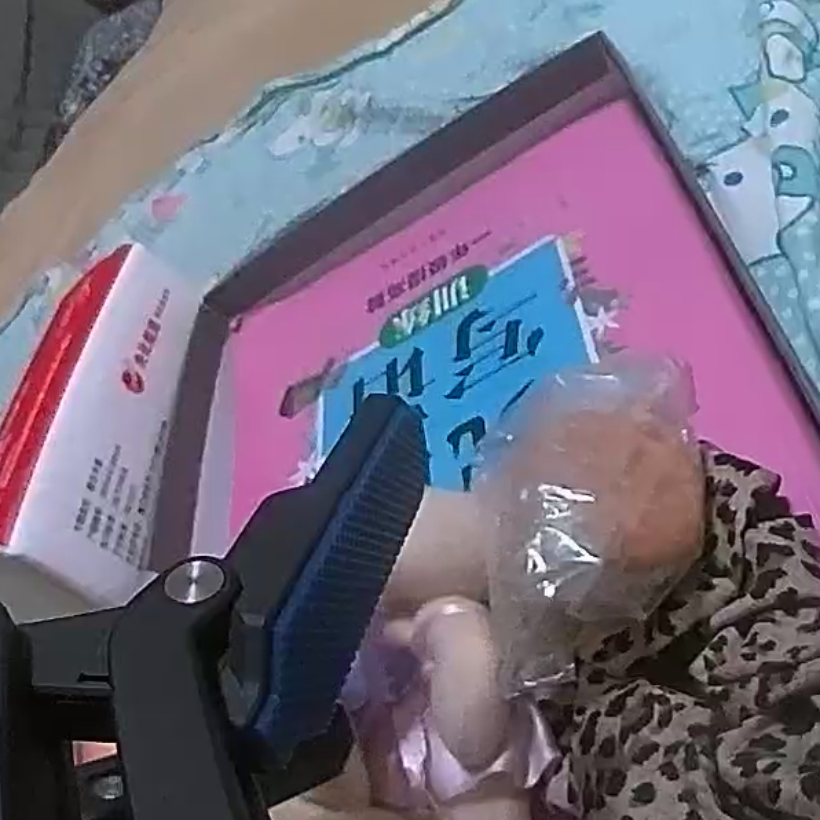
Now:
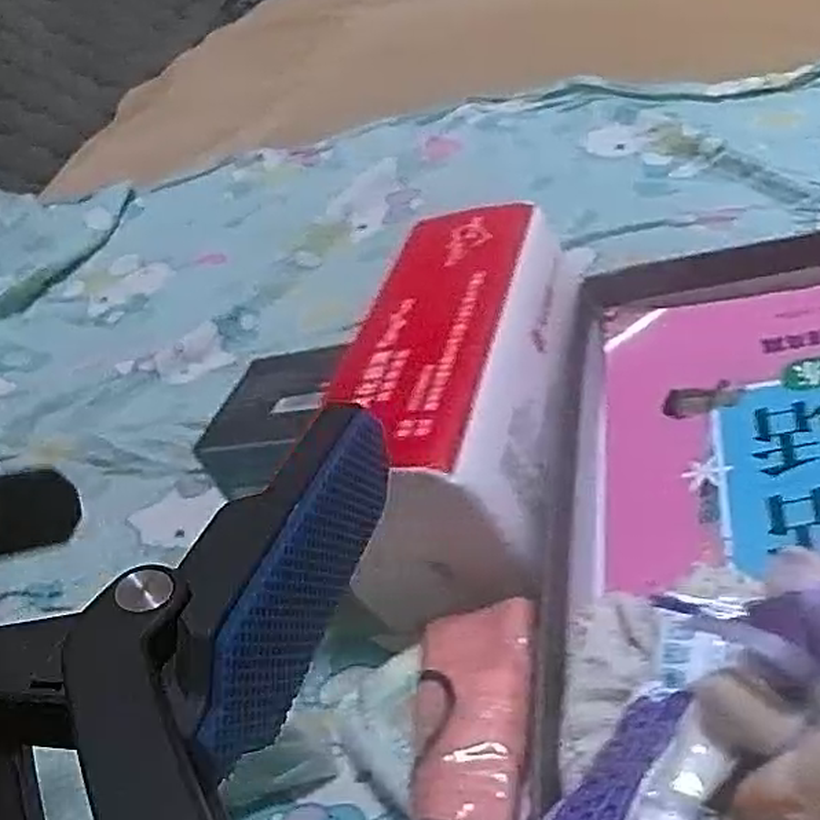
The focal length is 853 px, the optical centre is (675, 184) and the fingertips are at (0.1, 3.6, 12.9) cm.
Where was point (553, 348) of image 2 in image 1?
[161, 383]
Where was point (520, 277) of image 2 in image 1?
[105, 320]
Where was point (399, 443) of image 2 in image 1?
out of view
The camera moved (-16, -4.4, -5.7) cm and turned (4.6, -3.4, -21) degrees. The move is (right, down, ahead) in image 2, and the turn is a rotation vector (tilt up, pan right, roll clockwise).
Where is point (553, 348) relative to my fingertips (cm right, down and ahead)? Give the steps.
Same point in image 1: (161, 383)
Lens distortion: too large to triangulate
Estimated depth ~ 36.1 cm
Right of the camera ~ -5.3 cm
Down from the camera ~ 7.1 cm
From the fingertips = (right, down, depth) - fingertips = (-5.3, 7.1, 36.1) - (0.1, 3.6, 12.9) = (-5.4, 3.5, 23.2) cm
If I closed now, would that point be between the fingertips? no
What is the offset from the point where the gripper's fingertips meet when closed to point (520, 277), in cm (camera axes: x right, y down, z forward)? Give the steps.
Same point in image 1: (105, 320)
Lens distortion: too large to triangulate
Estimated depth ~ 35.7 cm
Right of the camera ~ -6.6 cm
Down from the camera ~ 4.0 cm
From the fingertips = (right, down, depth) - fingertips = (-6.6, 4.0, 35.7) - (0.1, 3.6, 12.9) = (-6.7, 0.4, 22.8) cm
If I closed now, would that point be between the fingertips? no
